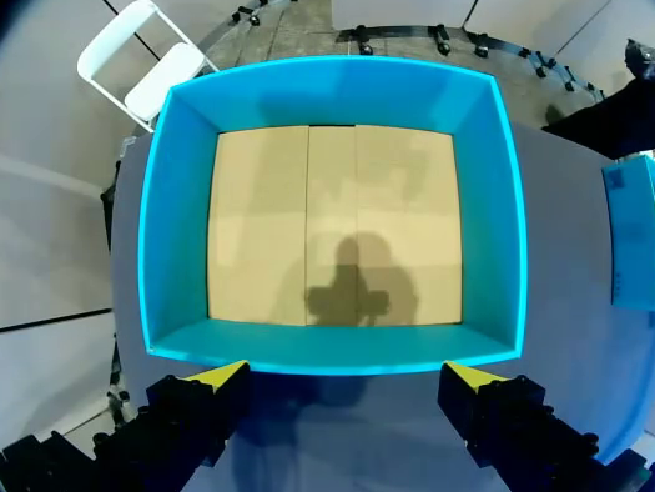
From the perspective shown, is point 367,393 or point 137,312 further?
point 137,312

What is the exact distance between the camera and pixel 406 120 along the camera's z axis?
0.326 metres

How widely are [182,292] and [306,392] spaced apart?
0.707ft

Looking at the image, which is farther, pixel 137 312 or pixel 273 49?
pixel 273 49

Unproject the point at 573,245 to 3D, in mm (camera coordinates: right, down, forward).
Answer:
(434, -12, 317)

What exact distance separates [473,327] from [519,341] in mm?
99

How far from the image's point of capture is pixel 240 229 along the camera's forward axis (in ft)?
1.148

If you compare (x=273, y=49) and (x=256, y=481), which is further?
(x=273, y=49)

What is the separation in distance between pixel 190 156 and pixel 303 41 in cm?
144.9

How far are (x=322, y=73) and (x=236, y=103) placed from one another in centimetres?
12.0

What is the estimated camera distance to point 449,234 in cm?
33.1

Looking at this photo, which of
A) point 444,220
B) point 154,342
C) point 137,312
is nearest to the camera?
point 154,342

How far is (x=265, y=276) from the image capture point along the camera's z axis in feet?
1.124

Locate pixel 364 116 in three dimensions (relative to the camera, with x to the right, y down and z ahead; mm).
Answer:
(48, -177, 328)

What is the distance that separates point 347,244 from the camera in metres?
0.339

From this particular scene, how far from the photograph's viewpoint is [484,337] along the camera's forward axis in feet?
0.790

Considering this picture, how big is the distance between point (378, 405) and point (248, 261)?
0.273 metres

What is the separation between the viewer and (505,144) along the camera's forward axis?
20.4 cm

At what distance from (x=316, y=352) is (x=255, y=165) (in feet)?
0.864

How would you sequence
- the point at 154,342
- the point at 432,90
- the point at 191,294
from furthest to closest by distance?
the point at 191,294
the point at 432,90
the point at 154,342

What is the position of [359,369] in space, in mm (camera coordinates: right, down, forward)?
(25, 99, 195)

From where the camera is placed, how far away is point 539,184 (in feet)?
1.085

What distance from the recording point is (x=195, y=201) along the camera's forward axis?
0.319 metres
